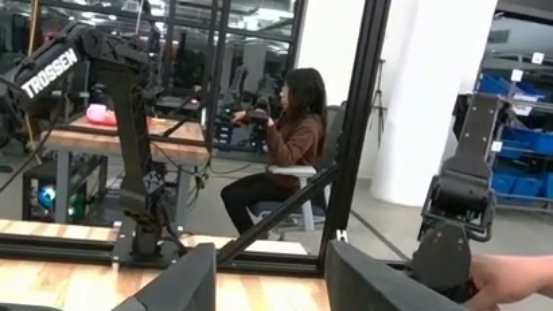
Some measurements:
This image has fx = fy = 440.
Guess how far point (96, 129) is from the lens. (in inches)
79.0 in.
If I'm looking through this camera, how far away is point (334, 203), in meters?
0.834 m.
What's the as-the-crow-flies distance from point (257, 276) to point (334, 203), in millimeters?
203 mm.
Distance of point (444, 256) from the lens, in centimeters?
46.2 cm.
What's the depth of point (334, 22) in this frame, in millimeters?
4089 mm.
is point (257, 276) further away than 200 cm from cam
No.
